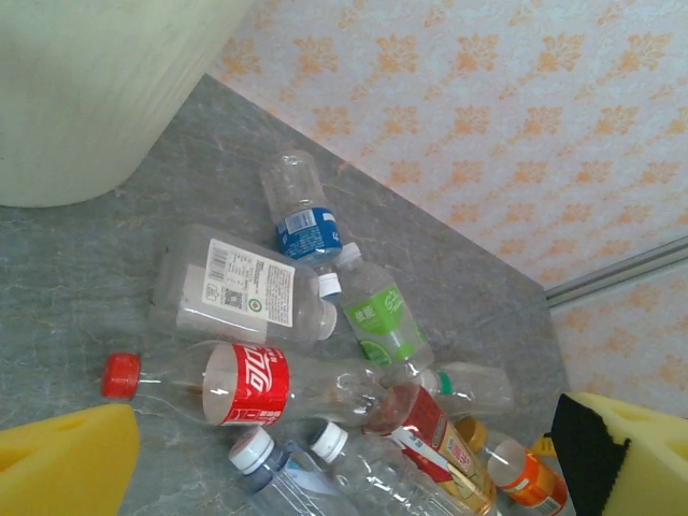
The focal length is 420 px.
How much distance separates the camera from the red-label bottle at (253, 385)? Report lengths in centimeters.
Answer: The camera is 31.0 centimeters from the red-label bottle at (253, 385).
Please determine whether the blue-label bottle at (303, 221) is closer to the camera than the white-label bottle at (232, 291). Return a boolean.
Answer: false
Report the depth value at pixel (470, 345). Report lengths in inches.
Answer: The camera is 24.6 inches from pixel (470, 345).
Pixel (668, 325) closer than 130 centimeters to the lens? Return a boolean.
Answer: true
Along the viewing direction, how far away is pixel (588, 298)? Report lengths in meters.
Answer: I'd estimate 0.855 meters.
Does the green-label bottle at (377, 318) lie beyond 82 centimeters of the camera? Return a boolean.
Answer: false
